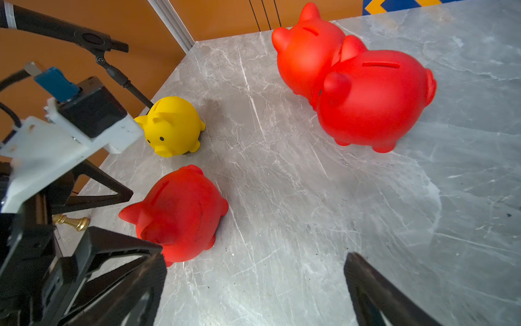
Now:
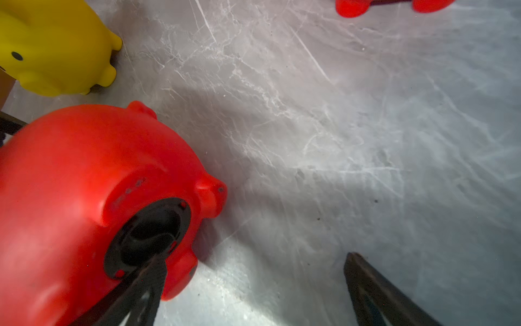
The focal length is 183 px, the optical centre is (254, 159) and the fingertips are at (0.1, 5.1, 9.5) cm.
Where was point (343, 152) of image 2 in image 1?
[332, 219]
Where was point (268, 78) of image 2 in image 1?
[294, 169]
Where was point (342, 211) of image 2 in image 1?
[329, 251]
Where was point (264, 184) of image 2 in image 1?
[288, 230]
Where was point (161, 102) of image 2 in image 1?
[229, 170]
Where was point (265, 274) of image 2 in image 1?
[285, 282]
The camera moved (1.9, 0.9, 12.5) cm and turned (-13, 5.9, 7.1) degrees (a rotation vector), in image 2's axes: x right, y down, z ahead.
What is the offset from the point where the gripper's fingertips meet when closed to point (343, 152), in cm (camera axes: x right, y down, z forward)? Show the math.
In image 1: (332, 219)
Lens distortion: small
Corrected for the turn = (332, 219) rotated by (13, -5.9, -7.1) degrees = (312, 166)
Shift in x = 312 − 343 = -31 px
Pixels from centre = 312 − 254 = 58 px
Depth = (focal length × move right − pixels from centre × move ahead) ÷ shift = (183 × 1.9 − 58 × 12.5) ÷ (-31) = (347.7 − 725) ÷ (-31) = -377.3 ÷ (-31) = 12.2 cm
Right of the camera = (x − centre x) × depth ÷ focal length = (343 − 254) × 12.2 ÷ 183 = 5.9 cm
Down from the camera = (y − centre y) × depth ÷ focal length = (152 − 159) × 12.2 ÷ 183 = -0.5 cm
From the fingertips = (right, down, depth) − fingertips = (5.9, -0.5, 12.2) − (0.1, 5.1, 9.5) = (5.8, -5.6, 2.7) cm
Between the fingers? no
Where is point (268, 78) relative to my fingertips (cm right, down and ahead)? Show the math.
In image 1: (294, 169)
Lens distortion: small, but non-square pixels can throw off triangulation
Estimated depth ≈ 15.7 cm
Right of the camera ≈ 1.2 cm
Down from the camera ≈ -6.5 cm
From the fingertips = (right, down, depth) − fingertips = (1.2, -6.5, 15.7) − (0.1, 5.1, 9.5) = (1.1, -11.6, 6.2) cm
Between the fingers? no
